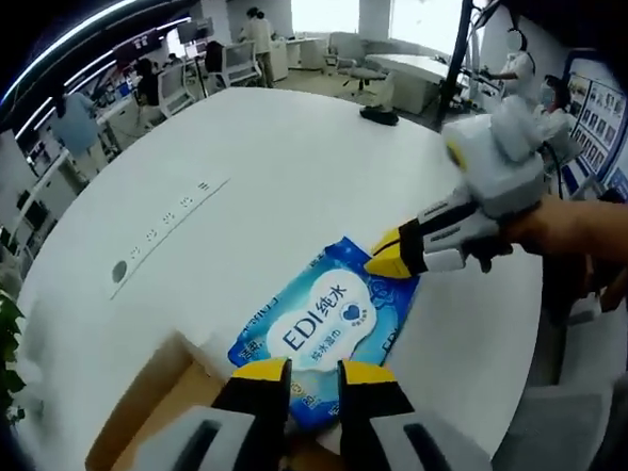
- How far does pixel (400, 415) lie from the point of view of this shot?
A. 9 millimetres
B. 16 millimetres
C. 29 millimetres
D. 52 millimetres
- D
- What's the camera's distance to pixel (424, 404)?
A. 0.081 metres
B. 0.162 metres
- B
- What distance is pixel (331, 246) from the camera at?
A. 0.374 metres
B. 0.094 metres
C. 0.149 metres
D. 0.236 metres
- D
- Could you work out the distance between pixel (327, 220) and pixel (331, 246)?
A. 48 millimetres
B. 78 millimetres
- B
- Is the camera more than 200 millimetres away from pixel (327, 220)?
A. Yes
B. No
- A
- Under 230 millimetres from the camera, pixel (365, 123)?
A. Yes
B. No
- B
